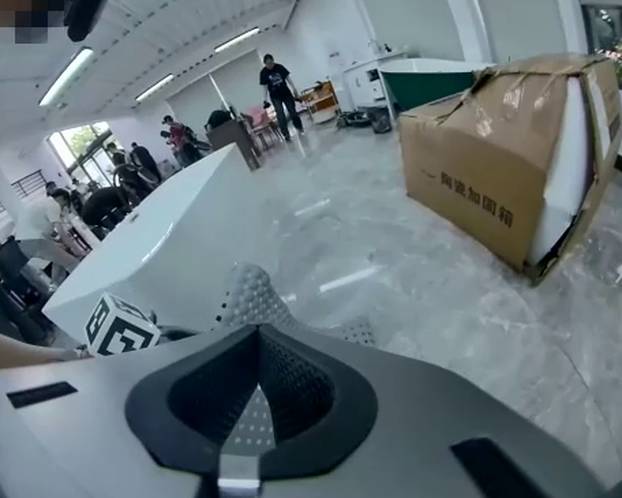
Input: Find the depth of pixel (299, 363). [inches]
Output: 3.1 in
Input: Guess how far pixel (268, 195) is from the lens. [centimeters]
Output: 177.5 cm
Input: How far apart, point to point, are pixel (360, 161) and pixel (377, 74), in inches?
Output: 54.9 in
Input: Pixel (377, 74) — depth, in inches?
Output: 77.4 in
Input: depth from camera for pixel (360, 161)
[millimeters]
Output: 1667 mm
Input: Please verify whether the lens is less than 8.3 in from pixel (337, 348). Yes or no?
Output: Yes
